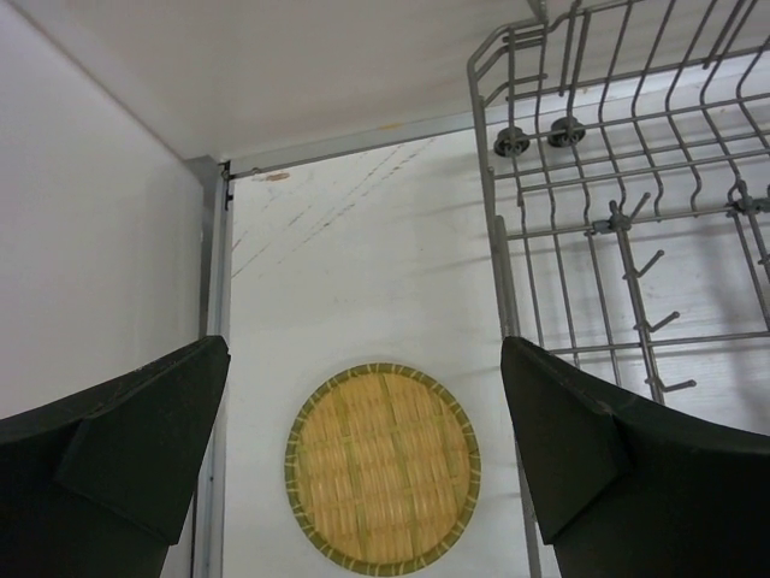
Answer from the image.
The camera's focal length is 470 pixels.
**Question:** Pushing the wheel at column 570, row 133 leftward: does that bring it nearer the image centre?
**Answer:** Yes

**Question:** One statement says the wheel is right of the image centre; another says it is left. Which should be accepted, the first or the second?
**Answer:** The first

